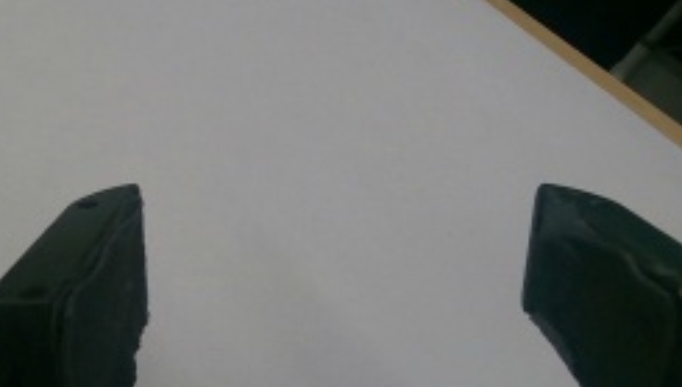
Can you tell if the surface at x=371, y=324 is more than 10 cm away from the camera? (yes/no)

Yes.

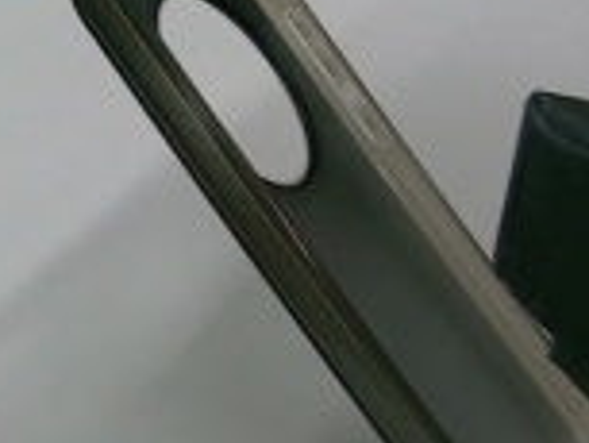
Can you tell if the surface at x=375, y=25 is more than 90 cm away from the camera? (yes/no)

No.

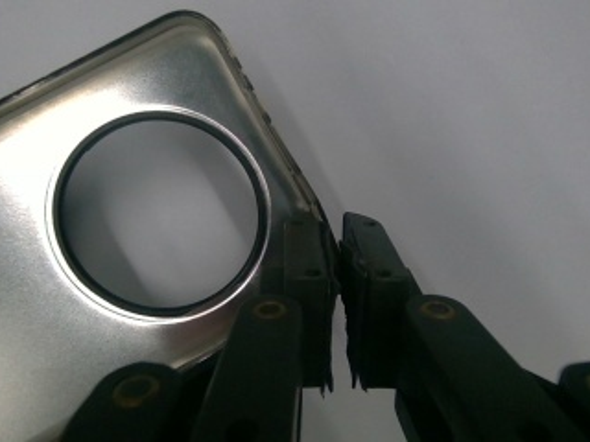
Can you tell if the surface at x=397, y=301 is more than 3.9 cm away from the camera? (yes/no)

Yes.

